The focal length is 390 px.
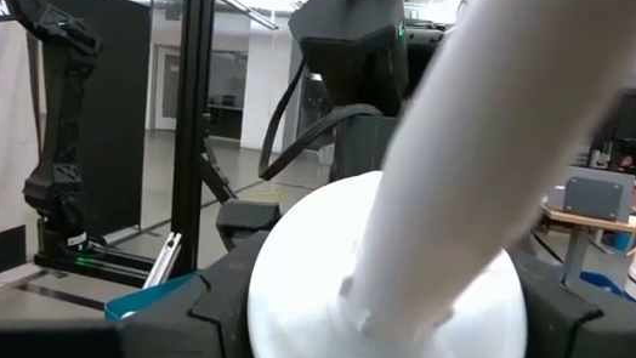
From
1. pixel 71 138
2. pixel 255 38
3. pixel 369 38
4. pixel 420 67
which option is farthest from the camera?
pixel 255 38

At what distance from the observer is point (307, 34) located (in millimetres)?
210

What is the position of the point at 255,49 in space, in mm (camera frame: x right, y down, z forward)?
(-773, -1614, 4819)

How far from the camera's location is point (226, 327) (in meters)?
0.07

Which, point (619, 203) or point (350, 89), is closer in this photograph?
point (350, 89)

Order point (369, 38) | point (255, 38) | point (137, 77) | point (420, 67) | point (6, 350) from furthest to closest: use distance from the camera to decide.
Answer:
1. point (255, 38)
2. point (137, 77)
3. point (420, 67)
4. point (369, 38)
5. point (6, 350)

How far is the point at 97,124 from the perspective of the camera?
2.41 m

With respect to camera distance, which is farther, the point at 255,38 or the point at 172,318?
the point at 255,38

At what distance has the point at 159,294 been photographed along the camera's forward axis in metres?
0.07

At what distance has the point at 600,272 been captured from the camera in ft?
9.71

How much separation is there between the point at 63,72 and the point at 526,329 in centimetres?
73.1

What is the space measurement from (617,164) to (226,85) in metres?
4.41

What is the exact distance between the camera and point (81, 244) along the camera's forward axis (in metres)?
0.67

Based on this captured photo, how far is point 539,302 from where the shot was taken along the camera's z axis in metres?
0.07

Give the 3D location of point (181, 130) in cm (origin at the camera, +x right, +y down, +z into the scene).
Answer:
(-19.5, -7.0, 56.1)

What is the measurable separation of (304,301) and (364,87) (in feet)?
0.59

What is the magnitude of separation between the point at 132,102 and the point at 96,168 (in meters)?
0.50

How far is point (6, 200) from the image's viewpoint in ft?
6.88

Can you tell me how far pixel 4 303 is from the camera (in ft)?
6.48

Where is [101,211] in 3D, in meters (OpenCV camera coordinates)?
(-1.423, 0.215, 2.586)

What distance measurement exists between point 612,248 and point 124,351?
4.33 meters

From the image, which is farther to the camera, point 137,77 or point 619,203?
point 137,77

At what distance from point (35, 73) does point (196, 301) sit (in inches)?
103.55
